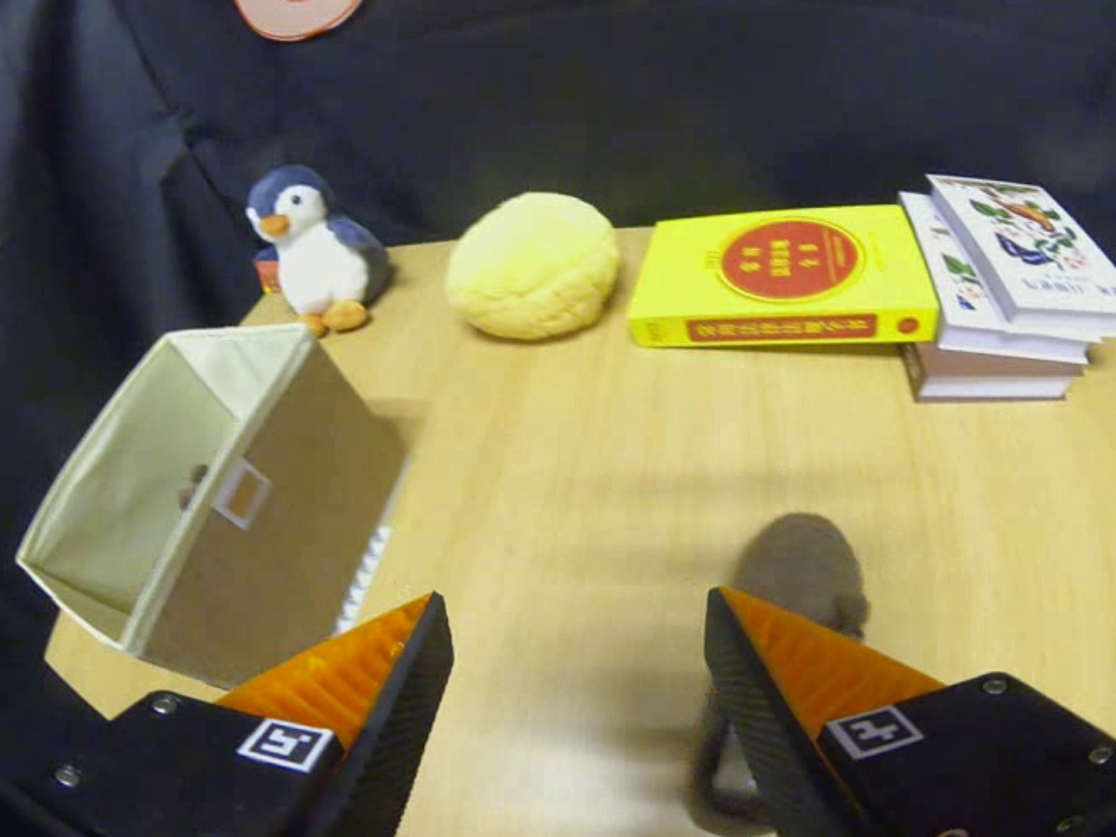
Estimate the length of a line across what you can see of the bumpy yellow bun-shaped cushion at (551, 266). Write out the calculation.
Real size ~ 15.5 cm
Edges: (448, 266), (618, 266)
Size in pixels = 618 - 448 = 170 px
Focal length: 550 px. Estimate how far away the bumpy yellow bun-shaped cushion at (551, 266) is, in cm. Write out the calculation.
Distance from the camera = focal length * real size / size in pixels = 550 * 15.5 / 170 = 50.1 cm
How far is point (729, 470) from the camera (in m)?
0.395
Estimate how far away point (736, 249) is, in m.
0.511
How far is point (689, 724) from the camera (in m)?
0.263
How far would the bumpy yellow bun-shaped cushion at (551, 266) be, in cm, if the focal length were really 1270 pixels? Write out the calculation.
Distance from the camera = focal length * real size / size in pixels = 1270 * 15.5 / 170 = 115.8 cm
